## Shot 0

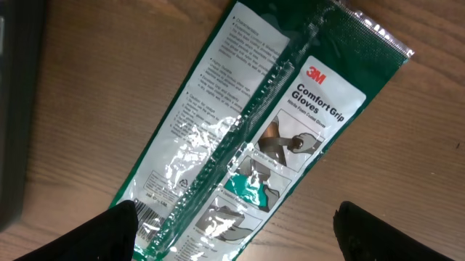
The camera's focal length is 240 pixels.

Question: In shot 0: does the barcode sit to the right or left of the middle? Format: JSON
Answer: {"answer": "left"}

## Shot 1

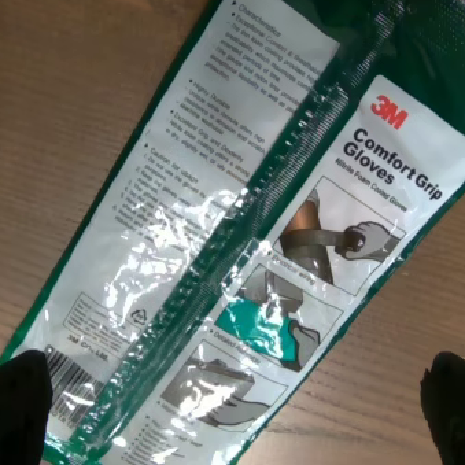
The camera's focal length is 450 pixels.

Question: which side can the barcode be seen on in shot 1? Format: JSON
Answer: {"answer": "left"}

